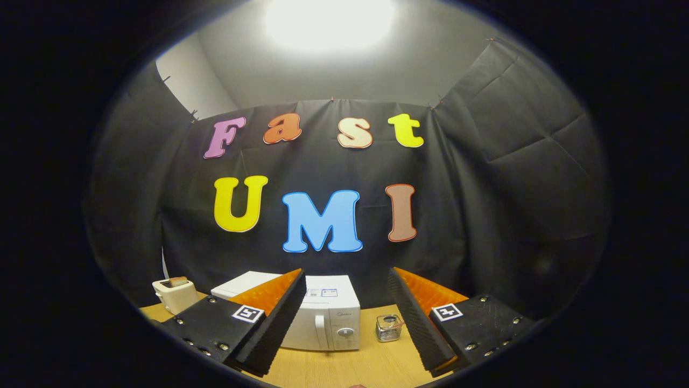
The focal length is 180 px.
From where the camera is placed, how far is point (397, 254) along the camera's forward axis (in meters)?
0.734

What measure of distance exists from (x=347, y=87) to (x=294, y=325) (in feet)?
8.336

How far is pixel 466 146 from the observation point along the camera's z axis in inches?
26.10

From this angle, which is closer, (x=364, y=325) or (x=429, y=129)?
(x=364, y=325)

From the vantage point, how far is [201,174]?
74.1 centimetres

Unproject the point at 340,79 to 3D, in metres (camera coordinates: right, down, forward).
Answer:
(-0.110, -1.749, 1.709)

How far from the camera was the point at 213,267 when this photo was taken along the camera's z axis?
616mm

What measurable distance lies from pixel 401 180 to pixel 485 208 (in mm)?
425

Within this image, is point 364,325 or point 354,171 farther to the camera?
point 354,171

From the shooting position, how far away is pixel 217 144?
0.814 metres

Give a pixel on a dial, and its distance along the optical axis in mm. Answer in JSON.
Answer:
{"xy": [345, 332], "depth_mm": 301}

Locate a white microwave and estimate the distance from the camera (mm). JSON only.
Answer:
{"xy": [328, 318], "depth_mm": 312}

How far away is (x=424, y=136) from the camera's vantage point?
914 millimetres

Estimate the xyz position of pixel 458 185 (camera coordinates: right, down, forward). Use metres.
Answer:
(0.517, -0.084, 0.722)

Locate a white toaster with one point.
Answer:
(175, 294)

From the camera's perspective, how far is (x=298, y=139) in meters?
0.856

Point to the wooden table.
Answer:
[344, 366]

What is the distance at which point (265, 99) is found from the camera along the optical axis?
1.974m

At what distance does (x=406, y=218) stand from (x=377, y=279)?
342 millimetres

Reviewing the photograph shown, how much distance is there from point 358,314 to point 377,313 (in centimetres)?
40.0
